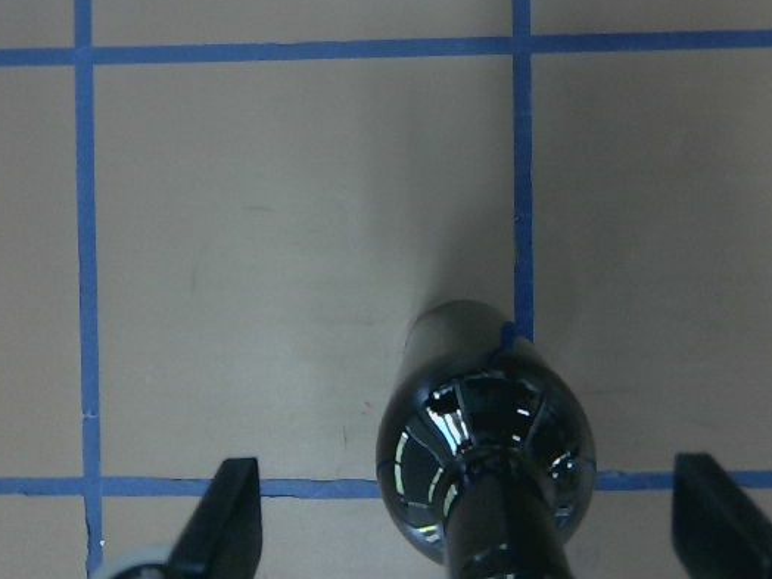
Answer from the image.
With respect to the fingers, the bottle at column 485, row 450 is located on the right.
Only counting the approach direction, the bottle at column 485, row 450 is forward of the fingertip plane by 0.05m.
